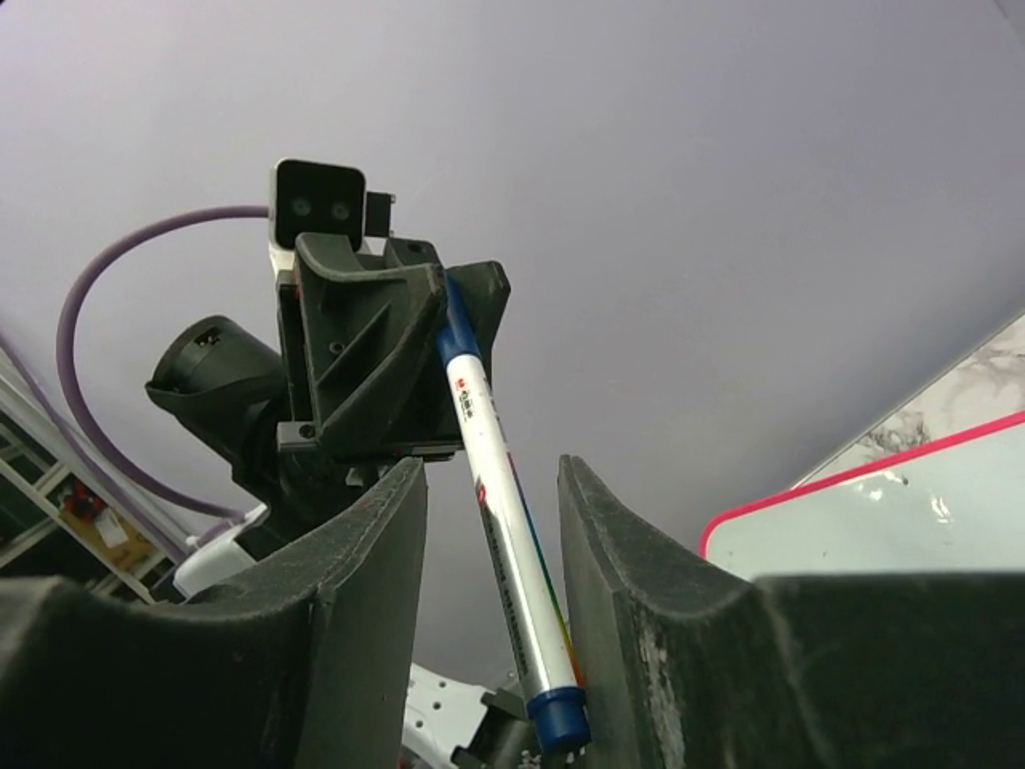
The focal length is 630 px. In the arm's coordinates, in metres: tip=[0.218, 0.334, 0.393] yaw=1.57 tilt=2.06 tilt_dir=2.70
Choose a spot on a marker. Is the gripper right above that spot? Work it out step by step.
Marker: pixel (550, 676)
Where the gripper would land: (524, 509)
Gap right in the picture ≈ -0.009 m, ignoring height (the point only appears right of the landing spot because of the viewpoint)
Gap up in the picture ≈ -0.033 m
Picture right, in the arm's axes = (cos(yaw), sin(yaw)) = (cos(1.57), sin(1.57)) = (0.001, 1.000)
Picture up, in the arm's axes = (-sin(yaw), cos(yaw)) = (-1.000, 0.001)
Move = gap right × picture right + gap up × picture up = -0.009 × (0.001, 1.000) + (-0.033) × (-1.000, 0.001) = (0.033, -0.009) m
Target = tip + move = (0.218, 0.334) + (0.033, -0.009) = (0.251, 0.325) m
Distance to move = √(0.033² + (-0.009)²) = 0.034 m
Lined up (within 0.02 m)? 0.034 ≥ 0.02, so no
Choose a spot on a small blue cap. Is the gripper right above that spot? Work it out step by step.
Small blue cap: pixel (564, 712)
Where the gripper would land: (524, 509)
Gap right in the picture ≈ -0.009 m, ignoring height (the point only appears right of the landing spot because of the viewpoint)
Gap up in the picture ≈ -0.041 m
Picture right, in the arm's axes = (cos(yaw), sin(yaw)) = (cos(1.57), sin(1.57)) = (0.001, 1.000)
Picture up, in the arm's axes = (-sin(yaw), cos(yaw)) = (-1.000, 0.001)
Move = gap right × picture right + gap up × picture up = -0.009 × (0.001, 1.000) + (-0.041) × (-1.000, 0.001) = (0.041, -0.009) m
Target = tip + move = (0.218, 0.334) + (0.041, -0.009) = (0.259, 0.325) m
Distance to move = √(0.041² + (-0.009)²) = 0.042 m
Lined up (within 0.02 m)? 0.042 ≥ 0.02, so no
